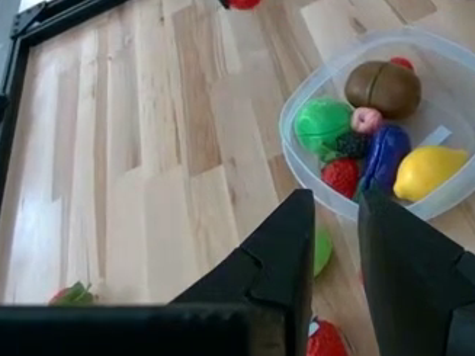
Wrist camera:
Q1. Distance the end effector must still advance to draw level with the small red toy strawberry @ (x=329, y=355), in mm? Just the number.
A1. 145

